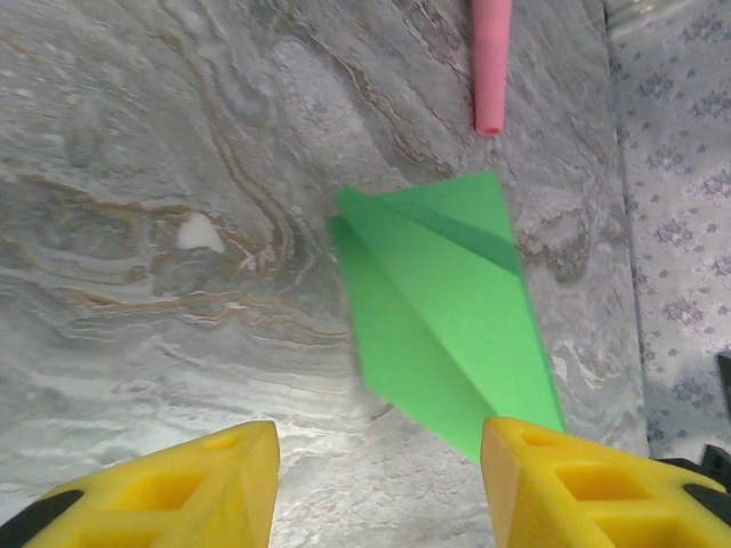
<question>How would the gripper need to translate, in its own coordinates, for its tips to touch the pink microphone-shaped toy at (488, 71) (mm)? Positive means right and down and forward.</question>
<answer>90, -65, 331</answer>
<question>Horizontal alignment with the green paper at (450, 347) requires moving which way, left or right?</question>
<answer>right</answer>
<question>Along the gripper's forward direction, how far do the fingertips have left to the green paper at (450, 347) (mm)?</question>
<answer>116</answer>
